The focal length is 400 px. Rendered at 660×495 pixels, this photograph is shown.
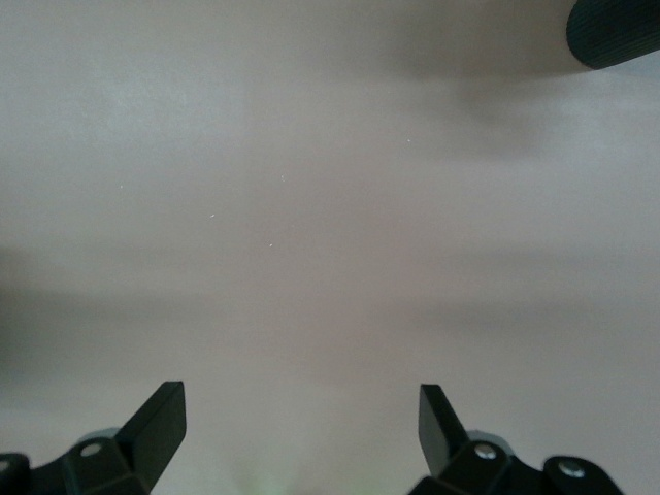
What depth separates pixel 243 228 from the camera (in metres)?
0.555

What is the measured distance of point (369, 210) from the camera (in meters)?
0.545

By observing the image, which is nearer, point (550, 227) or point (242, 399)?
point (550, 227)

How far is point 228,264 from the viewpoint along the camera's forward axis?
567 millimetres

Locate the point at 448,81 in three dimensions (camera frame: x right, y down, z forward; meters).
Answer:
(0.147, -0.213, 0.506)

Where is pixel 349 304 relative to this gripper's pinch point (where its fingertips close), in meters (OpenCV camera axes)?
(0.034, 0.020, 0.411)

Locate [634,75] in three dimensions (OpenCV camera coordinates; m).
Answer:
(0.380, -0.218, 0.498)

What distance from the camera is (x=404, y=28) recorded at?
0.494m

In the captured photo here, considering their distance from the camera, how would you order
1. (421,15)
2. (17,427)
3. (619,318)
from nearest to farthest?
1. (421,15)
2. (619,318)
3. (17,427)

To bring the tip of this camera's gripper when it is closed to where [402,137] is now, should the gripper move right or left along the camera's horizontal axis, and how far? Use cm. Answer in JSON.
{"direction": "right", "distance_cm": 10.3}

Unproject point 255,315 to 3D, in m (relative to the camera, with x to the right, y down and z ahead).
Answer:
(-0.113, 0.096, 0.583)

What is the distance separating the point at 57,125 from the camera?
0.531m

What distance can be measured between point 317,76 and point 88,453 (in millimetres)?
489

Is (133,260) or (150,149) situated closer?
(150,149)

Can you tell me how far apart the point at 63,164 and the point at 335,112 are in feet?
1.244

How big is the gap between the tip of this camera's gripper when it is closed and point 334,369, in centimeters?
45.2

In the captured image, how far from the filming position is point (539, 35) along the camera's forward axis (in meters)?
0.491

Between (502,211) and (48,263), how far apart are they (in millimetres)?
649

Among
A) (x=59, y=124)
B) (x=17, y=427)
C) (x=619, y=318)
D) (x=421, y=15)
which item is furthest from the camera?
(x=17, y=427)

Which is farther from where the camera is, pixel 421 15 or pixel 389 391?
pixel 389 391

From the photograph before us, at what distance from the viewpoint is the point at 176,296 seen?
580 millimetres

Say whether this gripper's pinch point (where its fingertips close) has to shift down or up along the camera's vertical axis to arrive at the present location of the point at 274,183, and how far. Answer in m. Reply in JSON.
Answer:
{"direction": "up", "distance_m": 0.149}

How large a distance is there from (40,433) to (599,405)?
0.879 m

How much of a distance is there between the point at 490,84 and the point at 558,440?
54.0 cm

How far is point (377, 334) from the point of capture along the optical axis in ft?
1.916

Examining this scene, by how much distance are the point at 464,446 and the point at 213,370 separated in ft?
1.823

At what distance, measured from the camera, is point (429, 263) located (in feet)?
1.831
